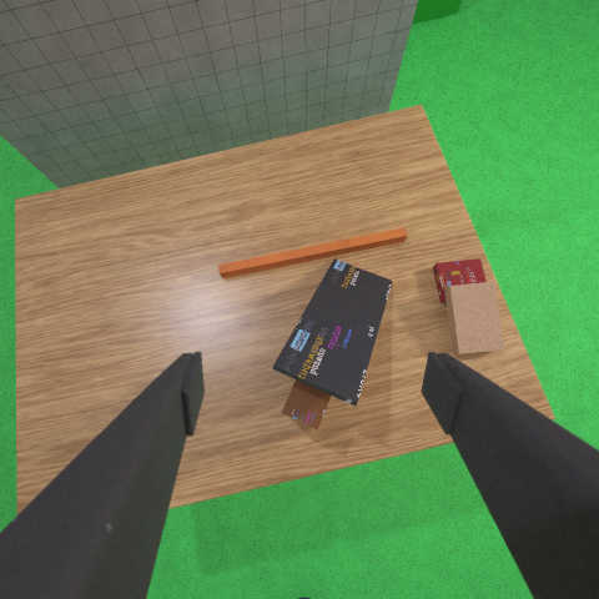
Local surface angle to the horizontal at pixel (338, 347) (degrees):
36
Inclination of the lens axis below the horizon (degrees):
73
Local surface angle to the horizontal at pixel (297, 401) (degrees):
0
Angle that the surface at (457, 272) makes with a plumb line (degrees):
90
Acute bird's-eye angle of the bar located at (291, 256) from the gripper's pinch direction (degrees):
10
